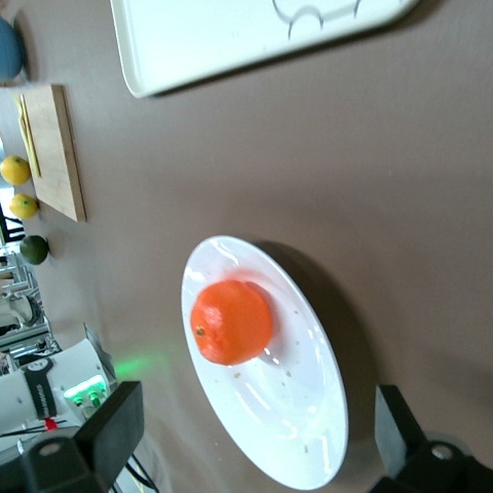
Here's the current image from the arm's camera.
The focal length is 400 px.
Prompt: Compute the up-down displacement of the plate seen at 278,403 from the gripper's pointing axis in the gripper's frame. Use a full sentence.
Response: Measured in the wrist cam image, the plate seen at 278,403's vertical distance from the end effector's aim line is 11.0 cm down.

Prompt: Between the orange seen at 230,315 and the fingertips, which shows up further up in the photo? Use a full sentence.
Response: In the photo, the orange seen at 230,315 appears further up.

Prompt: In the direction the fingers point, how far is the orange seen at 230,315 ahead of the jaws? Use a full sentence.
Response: For the fingertips to be even with the orange seen at 230,315, the arm must advance 15.6 cm.

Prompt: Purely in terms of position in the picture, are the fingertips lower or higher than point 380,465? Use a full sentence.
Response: In the picture, the fingertips appear higher than point 380,465.

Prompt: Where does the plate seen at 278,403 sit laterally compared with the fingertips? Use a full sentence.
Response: The left/right displacement of the plate seen at 278,403 relative to the tool tip is 0.3 cm to the right.

